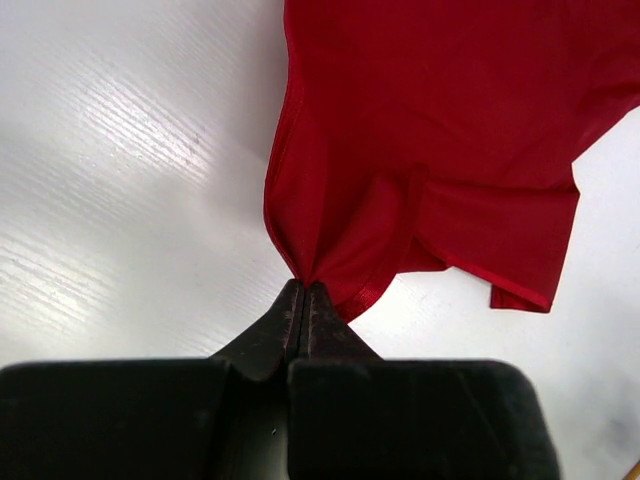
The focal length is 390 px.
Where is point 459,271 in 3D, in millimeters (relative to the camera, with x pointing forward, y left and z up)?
(336, -118, -22)

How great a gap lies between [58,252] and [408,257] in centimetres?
23.3

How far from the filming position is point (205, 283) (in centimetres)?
26.0

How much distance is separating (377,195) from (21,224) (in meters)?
0.214

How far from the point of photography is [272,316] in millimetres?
105

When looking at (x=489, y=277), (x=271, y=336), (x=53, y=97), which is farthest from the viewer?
(x=489, y=277)

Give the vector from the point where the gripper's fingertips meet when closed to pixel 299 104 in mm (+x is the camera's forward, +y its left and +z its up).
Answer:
(93, 9, 104)

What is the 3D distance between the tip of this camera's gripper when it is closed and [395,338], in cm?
19.3

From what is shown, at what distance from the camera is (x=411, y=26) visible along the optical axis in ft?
0.859

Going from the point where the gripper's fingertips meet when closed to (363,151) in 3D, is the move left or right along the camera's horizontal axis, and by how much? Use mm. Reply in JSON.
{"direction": "right", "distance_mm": 34}

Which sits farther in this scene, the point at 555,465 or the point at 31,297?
the point at 31,297

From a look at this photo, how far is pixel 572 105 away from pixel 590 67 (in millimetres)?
34

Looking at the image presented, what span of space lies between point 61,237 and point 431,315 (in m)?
0.274

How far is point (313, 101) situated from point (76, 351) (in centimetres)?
21.4

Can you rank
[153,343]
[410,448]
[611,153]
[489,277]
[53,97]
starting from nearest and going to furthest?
[410,448] < [53,97] < [153,343] < [489,277] < [611,153]

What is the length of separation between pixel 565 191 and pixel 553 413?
247 millimetres

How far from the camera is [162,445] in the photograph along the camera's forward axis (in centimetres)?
3.0

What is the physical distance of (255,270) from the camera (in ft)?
0.888

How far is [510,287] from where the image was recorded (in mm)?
345

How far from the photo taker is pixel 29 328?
0.226 meters

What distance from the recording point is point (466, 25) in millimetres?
276

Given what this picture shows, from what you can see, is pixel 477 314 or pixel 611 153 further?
pixel 611 153

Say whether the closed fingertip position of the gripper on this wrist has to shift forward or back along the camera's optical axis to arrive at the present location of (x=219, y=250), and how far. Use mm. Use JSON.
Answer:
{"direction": "forward", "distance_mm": 110}

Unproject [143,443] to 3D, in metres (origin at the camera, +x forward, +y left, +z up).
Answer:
(0.030, 0.014, -0.015)

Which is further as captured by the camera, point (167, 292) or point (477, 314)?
point (477, 314)

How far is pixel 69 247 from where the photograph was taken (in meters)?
0.228

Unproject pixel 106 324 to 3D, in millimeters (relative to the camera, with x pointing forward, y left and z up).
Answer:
(241, 134, -49)
